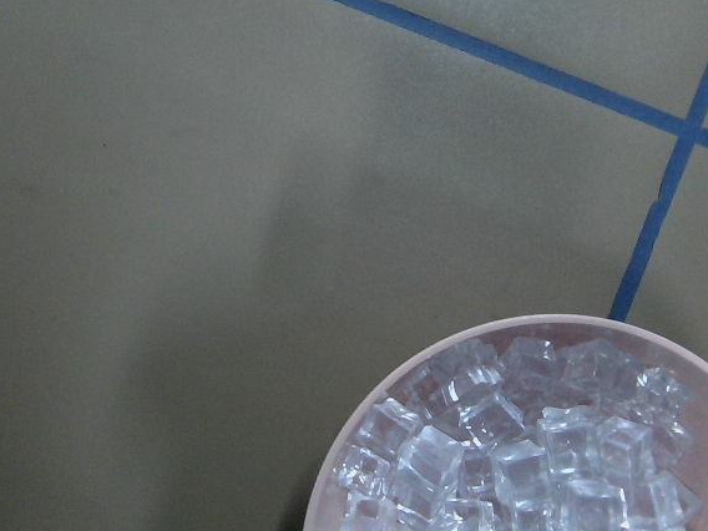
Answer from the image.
Q: distance camera the point at (92, 394)
In m, please. Reply in plain English.
A: The picture puts the point at (92, 394) at a depth of 0.325 m.
Q: Work out how far the point at (202, 168) is from the camera's viewpoint. In m, please. Reply in plain English.
A: The point at (202, 168) appears at a camera distance of 0.326 m.
Q: From the camera, how far is the point at (121, 303)? In m, please. Reply in plain English.
A: The depth at the point at (121, 303) is 0.326 m.
Q: How far apart are the point at (121, 303) and the point at (100, 474) in real space, point to point? In m, please. Reply in plain English.
A: A string stretched from the point at (121, 303) to the point at (100, 474) would measure 0.096 m.
Q: What's the range from the camera to the point at (163, 344)? In m, please. Reply in plain English.
A: The depth of the point at (163, 344) is 0.325 m.
Q: Estimate how far from the lens the point at (100, 474) is. In m, please. Reply in plain English.
A: The distance between the lens and the point at (100, 474) is 0.325 m.
Q: What is the true 3D distance from the point at (92, 394) to the point at (202, 168)? In m, please. Reply in plain English.
A: The vector from the point at (92, 394) to the point at (202, 168) has a length of 0.142 m.
Q: How much distance lies between the point at (292, 515) and the point at (163, 344), point to point? In m, please. Reply in plain English.
A: In the real scene, the point at (292, 515) and the point at (163, 344) are separated by 0.120 m, point to point.
